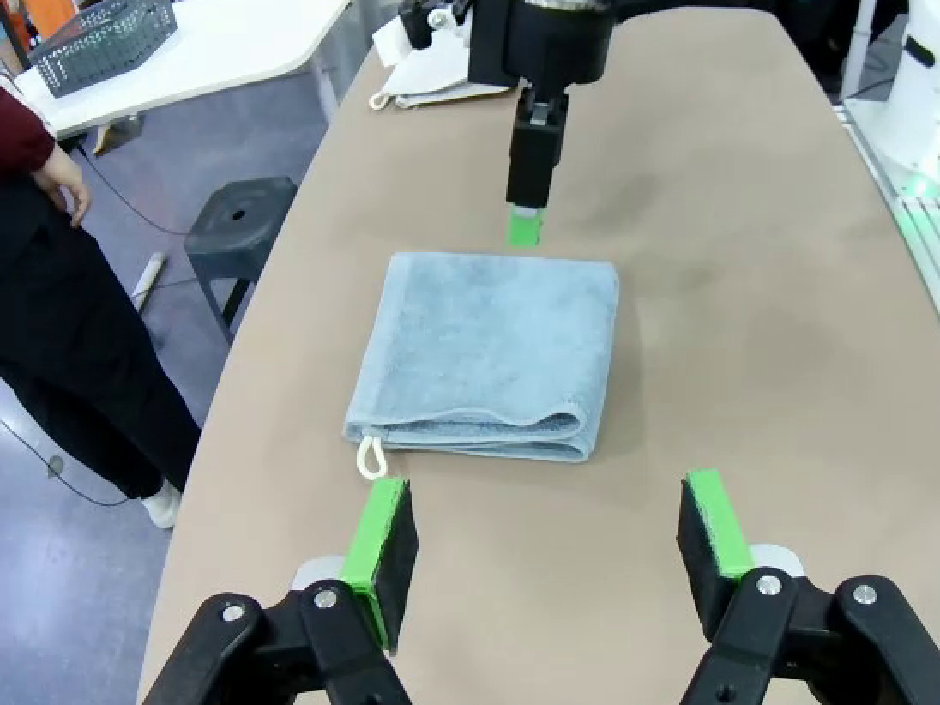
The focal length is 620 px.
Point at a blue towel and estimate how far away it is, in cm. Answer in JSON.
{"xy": [489, 355], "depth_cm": 45.3}
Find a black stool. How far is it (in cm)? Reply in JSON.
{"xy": [242, 225], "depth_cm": 133.8}
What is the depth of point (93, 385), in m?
0.851
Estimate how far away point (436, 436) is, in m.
0.410
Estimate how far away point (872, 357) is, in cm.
43.0
